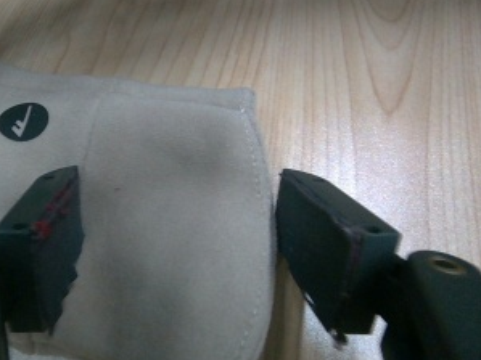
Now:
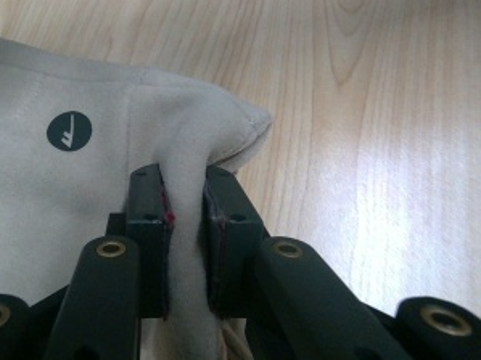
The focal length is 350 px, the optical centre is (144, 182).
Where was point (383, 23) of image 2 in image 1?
[435, 37]
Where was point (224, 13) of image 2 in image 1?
[223, 14]
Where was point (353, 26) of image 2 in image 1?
[395, 39]
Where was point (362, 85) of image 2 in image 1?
[420, 116]
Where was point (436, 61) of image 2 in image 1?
out of view
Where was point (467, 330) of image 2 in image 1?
on the gripper
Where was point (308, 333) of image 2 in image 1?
on the gripper
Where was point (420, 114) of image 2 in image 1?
out of view
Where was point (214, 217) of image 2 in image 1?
on the gripper
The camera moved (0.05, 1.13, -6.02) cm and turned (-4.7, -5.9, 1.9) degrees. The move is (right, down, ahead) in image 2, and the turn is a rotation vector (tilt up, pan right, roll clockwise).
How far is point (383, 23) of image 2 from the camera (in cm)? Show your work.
Same point in image 1: (435, 37)
Lens distortion: small
With the camera's turn undone = (435, 37) rotated by (4.7, 5.9, -1.9) degrees = (510, -27)
Parallax in x = 510 - 383 = 127 px
Pixels from centre = 510 - 144 = 366 px
Depth = (focal length × move right - pixels from centre × move ahead) / parallax = (350 × 0.05 - 366 × (-6.02)) / 127 = (17.5 - (-2203.32)) / 127 = 2220.82 / 127 = 17.5 cm
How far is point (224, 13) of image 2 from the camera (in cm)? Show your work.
Same point in image 1: (223, 14)
Lens distortion: small
With the camera's turn undone = (223, 14) rotated by (4.7, 5.9, -1.9) degrees = (260, -32)
Parallax in y = -32 - 13 = -45 px
Pixels from centre = -32 - 182 = -214 px
Depth = (focal length × move down - pixels from centre × move ahead) / parallax = (350 × 1.13 - (-214) × (-6.02)) / (-45) = (395.5 - 1288.28) / (-45) = -892.78 / (-45) = 19.8 cm
